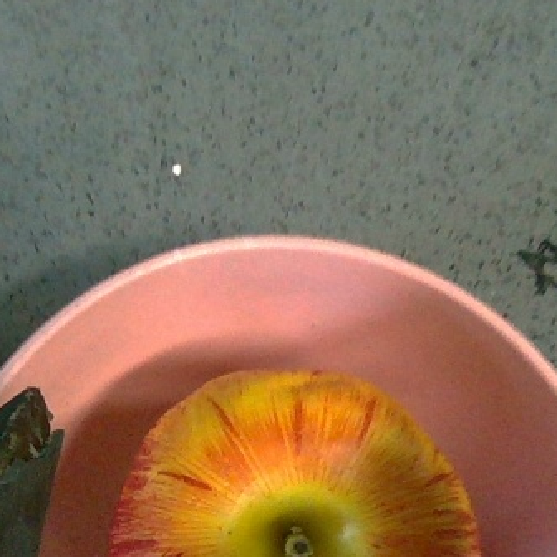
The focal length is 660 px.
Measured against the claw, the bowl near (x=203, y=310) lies left.
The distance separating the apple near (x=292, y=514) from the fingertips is 2.3 centimeters.
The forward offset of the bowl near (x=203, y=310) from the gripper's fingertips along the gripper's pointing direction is 4.9 centimeters.
